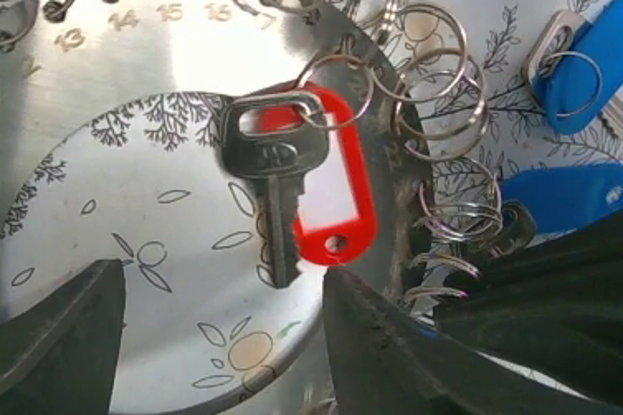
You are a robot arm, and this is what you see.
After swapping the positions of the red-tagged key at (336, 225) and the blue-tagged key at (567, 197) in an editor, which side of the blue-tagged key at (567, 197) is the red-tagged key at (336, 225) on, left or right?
right
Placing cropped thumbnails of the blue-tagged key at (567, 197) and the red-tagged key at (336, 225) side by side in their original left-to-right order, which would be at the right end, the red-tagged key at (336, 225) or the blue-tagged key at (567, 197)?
the blue-tagged key
